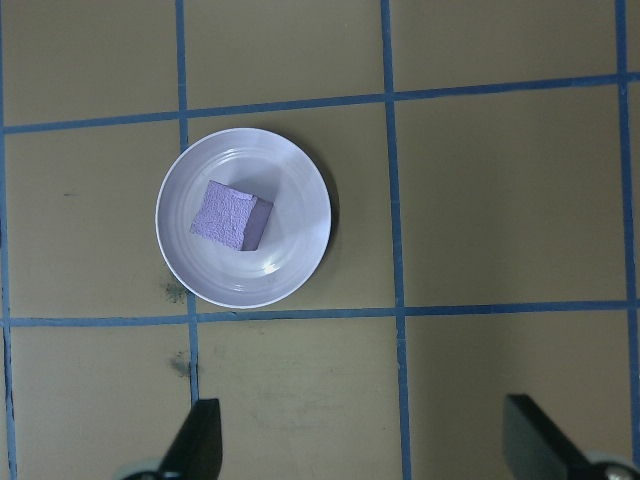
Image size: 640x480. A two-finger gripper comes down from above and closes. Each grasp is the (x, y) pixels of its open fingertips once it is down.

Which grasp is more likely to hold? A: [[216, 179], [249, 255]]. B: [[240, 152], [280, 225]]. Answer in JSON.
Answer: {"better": "A", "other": "slips"}

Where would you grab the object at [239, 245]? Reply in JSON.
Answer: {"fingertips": [[226, 255], [239, 177]]}

